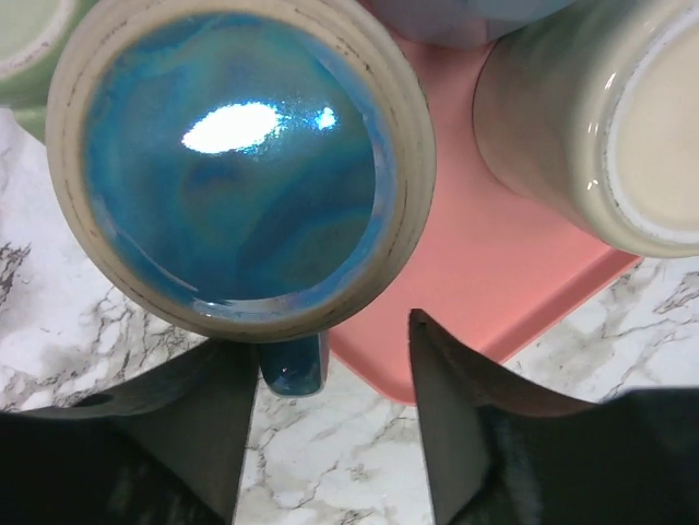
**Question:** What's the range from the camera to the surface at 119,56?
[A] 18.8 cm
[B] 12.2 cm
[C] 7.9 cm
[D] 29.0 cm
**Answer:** [C] 7.9 cm

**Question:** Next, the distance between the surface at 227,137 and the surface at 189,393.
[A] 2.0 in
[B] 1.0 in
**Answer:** [A] 2.0 in

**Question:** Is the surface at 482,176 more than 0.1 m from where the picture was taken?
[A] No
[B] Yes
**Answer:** [B] Yes

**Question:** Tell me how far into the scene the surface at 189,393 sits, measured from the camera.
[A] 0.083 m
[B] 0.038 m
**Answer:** [A] 0.083 m

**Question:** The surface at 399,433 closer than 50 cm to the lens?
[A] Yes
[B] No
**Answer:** [A] Yes

